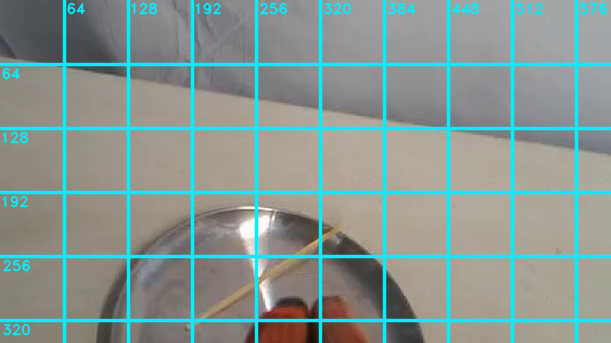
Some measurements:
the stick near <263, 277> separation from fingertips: 40 centimetres
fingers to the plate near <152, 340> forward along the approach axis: 27 centimetres
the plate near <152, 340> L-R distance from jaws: Left: 12 centimetres
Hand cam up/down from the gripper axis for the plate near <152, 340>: Down
